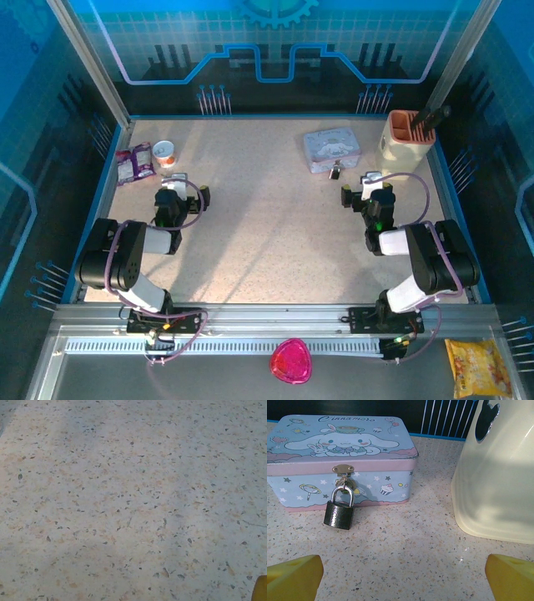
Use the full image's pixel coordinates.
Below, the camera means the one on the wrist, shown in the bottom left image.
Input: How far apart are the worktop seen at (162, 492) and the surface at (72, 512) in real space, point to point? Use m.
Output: 0.067 m.
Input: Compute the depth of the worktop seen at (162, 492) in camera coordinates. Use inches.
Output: 8.5 in.
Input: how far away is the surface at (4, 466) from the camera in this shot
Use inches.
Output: 8.2 in.
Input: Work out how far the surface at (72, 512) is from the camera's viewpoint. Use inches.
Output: 7.6 in.
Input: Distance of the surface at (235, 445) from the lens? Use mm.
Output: 261 mm.
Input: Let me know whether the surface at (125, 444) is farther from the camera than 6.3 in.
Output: Yes.
